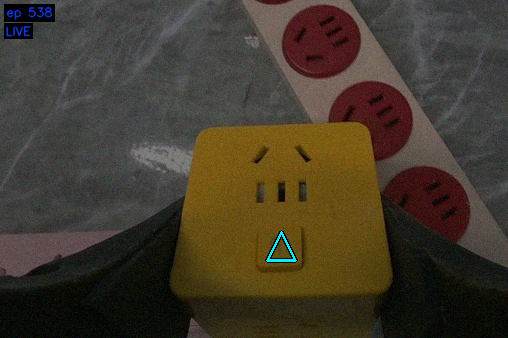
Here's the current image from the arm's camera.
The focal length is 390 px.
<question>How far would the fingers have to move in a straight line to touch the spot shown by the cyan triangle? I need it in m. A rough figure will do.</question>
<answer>0.04 meters</answer>
